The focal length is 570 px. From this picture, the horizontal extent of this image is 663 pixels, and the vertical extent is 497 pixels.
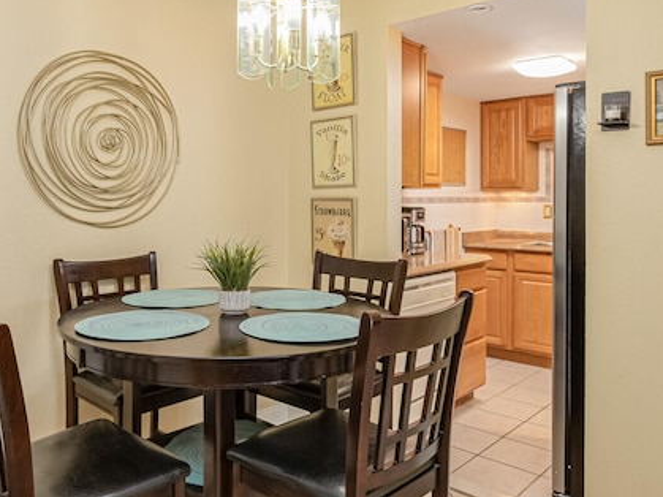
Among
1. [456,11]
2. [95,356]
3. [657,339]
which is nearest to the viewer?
[95,356]

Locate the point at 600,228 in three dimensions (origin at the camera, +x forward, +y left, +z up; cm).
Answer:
(221, -99, 8)

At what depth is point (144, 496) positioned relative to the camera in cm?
141

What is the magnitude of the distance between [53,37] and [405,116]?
1.82 meters

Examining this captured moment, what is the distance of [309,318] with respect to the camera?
1797mm

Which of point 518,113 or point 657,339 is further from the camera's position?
point 518,113

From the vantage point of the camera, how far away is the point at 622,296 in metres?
2.18

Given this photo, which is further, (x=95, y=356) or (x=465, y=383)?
(x=465, y=383)

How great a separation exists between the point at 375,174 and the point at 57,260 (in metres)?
1.56

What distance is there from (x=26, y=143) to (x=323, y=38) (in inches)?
47.8

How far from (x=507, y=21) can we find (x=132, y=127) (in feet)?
6.34

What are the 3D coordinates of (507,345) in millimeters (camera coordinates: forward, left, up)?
(4582, -1336, -740)

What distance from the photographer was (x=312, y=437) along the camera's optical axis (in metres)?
1.63

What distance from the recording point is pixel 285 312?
1922mm

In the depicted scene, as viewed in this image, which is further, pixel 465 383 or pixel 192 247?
pixel 465 383

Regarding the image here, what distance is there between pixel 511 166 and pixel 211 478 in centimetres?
417

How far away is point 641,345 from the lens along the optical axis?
2.15 m

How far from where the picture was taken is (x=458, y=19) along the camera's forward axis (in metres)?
2.83

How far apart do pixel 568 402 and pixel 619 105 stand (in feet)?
3.74

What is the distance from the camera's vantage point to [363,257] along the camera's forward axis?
118 inches

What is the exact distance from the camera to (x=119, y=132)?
2395 millimetres

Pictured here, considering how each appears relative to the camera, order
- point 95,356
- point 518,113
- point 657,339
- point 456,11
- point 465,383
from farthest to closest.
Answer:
point 518,113 → point 465,383 → point 456,11 → point 657,339 → point 95,356

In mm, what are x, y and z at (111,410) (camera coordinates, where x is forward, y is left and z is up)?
(1942, 766, -562)
